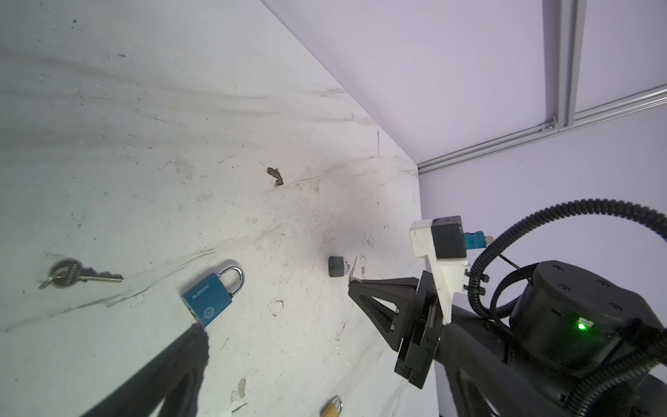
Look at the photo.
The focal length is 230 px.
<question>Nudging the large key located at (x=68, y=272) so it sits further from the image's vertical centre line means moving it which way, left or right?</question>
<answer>left</answer>
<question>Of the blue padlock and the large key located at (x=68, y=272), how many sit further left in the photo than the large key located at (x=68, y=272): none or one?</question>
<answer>none</answer>
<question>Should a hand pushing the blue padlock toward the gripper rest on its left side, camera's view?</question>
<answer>yes</answer>
